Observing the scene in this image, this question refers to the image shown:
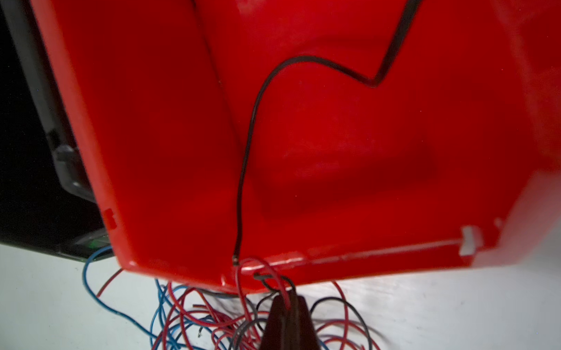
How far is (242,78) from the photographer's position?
134 mm

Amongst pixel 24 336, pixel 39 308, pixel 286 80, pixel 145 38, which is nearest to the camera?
pixel 145 38

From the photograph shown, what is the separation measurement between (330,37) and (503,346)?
158 millimetres

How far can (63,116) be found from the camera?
8.5 centimetres

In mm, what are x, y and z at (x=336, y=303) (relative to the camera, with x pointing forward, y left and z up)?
(137, -33, -70)

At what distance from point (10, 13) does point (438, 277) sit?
0.659 feet

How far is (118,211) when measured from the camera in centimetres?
7.8

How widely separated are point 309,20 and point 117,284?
0.859 feet

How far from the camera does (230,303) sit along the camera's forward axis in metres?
0.170

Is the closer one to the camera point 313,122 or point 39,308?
point 313,122

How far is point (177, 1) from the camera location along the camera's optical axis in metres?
0.123

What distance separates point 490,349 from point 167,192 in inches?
6.37

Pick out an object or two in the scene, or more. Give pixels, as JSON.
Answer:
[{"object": "red strand", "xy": [280, 284]}]

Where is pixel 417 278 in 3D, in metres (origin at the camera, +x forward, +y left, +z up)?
(0.117, -0.070, -0.049)

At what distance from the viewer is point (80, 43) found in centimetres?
7.9

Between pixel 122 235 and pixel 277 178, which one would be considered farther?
pixel 277 178

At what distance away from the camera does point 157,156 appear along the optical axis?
3.73 inches

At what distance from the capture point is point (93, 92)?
7.9 cm
